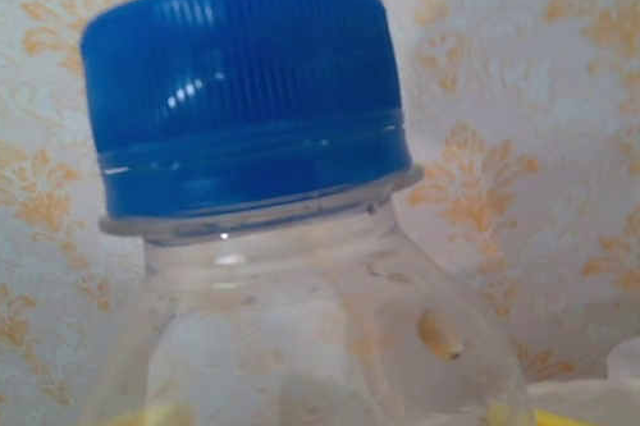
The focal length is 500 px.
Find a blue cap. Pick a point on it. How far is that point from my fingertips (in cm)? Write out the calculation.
Where the fingertips would meet: pixel (340, 425), depth ≈ 9.3 cm
Blue cap: pixel (243, 101), depth ≈ 7.0 cm
Ahead = object depth - fingertip depth = 7.0 - 9.3 = -2.3 cm
Right of the fingertips ≈ -1.4 cm
Down from the fingertips ≈ -5.4 cm
Distance = sqrt(ahead^2 + right^2 + down^2) = sqrt((-2.3)^2 + (-1.4)^2 + (-5.4)^2) = 6.0 cm
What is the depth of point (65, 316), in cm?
29.4
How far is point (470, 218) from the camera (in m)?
0.24
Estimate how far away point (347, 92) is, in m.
0.07
